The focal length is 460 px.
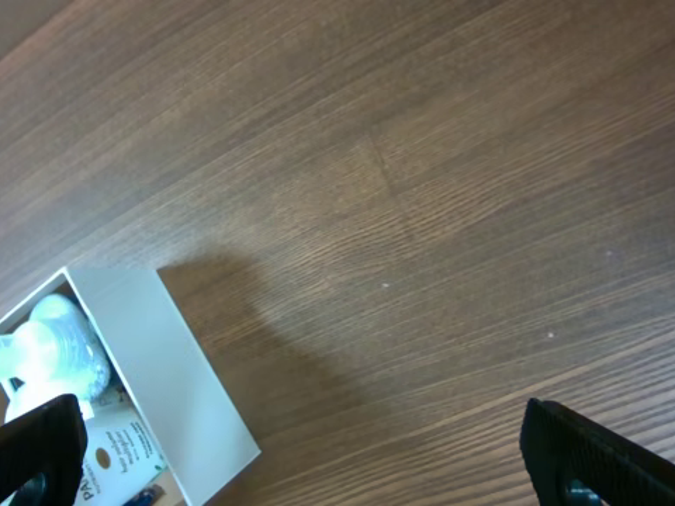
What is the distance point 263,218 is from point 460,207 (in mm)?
158

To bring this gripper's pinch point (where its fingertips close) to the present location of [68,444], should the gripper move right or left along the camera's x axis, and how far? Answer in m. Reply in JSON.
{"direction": "left", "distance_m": 0.047}

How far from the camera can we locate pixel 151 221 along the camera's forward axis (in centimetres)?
40.8

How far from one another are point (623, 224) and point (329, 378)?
0.776 ft

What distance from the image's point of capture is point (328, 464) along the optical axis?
0.355 metres

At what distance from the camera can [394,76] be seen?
0.362m

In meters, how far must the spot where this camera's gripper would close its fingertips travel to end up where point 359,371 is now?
0.266

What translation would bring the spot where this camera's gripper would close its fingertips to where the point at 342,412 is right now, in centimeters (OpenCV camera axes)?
(0.8, 9.0, 26.1)

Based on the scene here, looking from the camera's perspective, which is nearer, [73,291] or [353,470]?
[73,291]

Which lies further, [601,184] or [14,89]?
[14,89]

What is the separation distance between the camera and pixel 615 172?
32.0cm

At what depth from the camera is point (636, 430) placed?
308 mm

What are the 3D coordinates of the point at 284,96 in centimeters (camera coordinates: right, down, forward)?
(-4.5, -13.3, 38.4)

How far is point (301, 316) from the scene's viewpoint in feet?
1.208

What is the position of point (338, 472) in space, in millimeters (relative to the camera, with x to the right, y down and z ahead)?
(0, 170, 353)

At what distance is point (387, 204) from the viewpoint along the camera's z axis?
1.171ft

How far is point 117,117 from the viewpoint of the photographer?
0.425 meters

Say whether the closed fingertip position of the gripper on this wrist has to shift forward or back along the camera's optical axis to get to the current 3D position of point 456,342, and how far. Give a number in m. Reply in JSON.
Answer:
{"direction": "forward", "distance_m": 0.244}

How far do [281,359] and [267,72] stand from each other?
24.3cm

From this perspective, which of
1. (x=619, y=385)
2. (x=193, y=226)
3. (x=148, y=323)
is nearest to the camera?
(x=619, y=385)

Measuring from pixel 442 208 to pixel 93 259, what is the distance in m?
0.322

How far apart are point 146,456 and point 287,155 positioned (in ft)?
0.805

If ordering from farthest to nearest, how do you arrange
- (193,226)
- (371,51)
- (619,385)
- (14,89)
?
(14,89) > (193,226) > (371,51) > (619,385)

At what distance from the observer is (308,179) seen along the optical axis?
1.227 feet

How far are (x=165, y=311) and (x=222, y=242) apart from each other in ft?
0.247

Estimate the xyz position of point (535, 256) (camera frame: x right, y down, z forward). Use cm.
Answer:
(13.9, 0.2, 32.9)

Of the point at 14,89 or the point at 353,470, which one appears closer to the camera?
the point at 353,470
